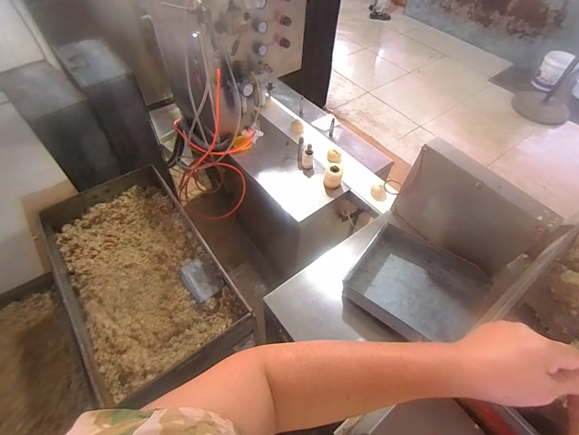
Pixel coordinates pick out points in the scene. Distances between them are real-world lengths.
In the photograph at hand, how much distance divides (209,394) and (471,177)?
1.915ft

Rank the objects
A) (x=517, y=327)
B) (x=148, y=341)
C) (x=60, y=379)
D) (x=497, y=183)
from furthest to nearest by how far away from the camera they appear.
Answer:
(x=60, y=379) → (x=148, y=341) → (x=497, y=183) → (x=517, y=327)

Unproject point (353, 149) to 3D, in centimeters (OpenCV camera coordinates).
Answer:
(28.8, -30.5, 137.4)

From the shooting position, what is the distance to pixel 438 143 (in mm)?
641

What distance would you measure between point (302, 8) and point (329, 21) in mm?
1021

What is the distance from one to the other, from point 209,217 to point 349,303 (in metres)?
1.240

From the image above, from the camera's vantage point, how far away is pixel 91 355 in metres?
0.822

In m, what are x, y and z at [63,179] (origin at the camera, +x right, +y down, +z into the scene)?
(-1.441, -0.243, 1.950)

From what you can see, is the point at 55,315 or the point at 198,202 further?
the point at 198,202

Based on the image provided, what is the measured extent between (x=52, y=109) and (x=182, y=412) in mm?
1464

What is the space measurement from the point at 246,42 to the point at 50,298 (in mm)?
1312

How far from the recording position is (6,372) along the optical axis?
1075 mm

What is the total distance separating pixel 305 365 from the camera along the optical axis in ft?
1.033

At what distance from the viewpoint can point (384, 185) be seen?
48.21 inches

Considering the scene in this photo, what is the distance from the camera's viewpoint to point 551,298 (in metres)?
0.449

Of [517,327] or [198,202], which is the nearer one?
[517,327]

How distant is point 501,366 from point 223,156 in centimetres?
120.9

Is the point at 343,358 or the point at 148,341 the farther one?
the point at 148,341

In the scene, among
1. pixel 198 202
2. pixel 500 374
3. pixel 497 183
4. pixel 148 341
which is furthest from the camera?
pixel 198 202

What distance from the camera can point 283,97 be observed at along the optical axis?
1586 mm

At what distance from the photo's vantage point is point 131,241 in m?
1.153

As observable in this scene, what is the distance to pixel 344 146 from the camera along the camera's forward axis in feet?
4.519

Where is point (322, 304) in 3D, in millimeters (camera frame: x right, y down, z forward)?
(73, 189, 665)
